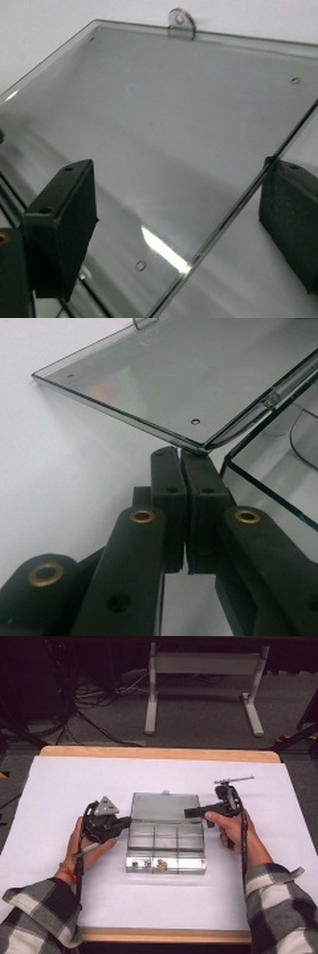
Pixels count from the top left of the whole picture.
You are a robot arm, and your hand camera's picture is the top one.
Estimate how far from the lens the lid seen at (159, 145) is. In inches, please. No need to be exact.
About 6 in from the camera.
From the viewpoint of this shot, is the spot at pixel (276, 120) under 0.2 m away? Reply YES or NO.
YES
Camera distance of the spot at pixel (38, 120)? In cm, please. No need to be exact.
Maybe 22 cm.
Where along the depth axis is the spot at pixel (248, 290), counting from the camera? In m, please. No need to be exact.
Depth: 0.10 m.
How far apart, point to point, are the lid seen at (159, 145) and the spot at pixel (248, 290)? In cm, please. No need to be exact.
Close to 8 cm.
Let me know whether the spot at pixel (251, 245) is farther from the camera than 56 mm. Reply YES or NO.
YES
